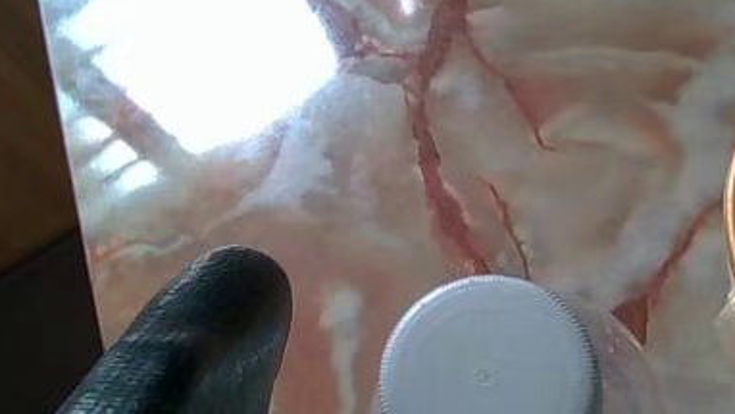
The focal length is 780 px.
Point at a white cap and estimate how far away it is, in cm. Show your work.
Pixel: (487, 374)
Edges: (381, 388), (599, 388)
Size in pixels = 599 - 381 = 218 px
Actual size ≈ 2.7 cm
Distance = focal length * actual size / size in pixels = 780 * 2.7 / 218 = 9.7 cm
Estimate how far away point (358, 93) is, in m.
0.304
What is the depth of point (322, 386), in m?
0.243
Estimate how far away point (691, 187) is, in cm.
24.6
